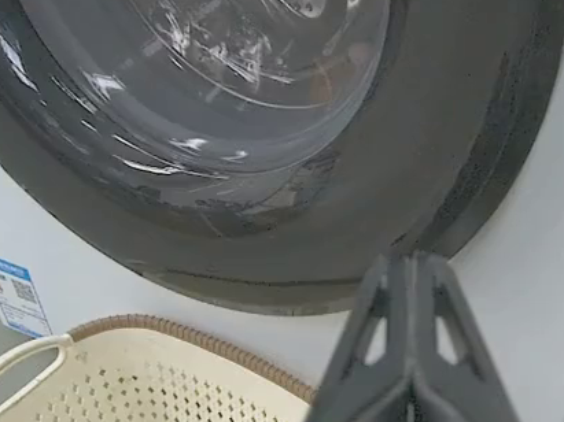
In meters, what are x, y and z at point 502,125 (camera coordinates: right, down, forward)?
(0.109, -0.043, 0.322)

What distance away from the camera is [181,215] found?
496 millimetres

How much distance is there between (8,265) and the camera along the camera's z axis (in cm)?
72.5

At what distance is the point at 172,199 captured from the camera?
498 millimetres

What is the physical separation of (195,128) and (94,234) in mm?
119

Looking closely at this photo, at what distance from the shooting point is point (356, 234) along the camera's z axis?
0.42 m

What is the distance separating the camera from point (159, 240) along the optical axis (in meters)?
0.52

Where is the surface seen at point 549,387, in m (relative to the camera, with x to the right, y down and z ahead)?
(0.190, 0.126, 0.452)

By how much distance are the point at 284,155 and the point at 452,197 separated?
0.500 feet

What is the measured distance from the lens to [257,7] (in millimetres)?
457

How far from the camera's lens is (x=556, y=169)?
0.37 meters

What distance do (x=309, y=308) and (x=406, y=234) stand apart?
112mm

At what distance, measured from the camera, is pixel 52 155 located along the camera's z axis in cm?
53.9

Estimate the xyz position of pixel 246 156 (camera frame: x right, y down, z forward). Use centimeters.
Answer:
(-2.5, -4.0, 50.6)

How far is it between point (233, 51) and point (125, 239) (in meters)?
0.17

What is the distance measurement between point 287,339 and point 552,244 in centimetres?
25.2

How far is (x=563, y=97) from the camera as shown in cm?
34.3

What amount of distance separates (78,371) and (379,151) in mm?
380
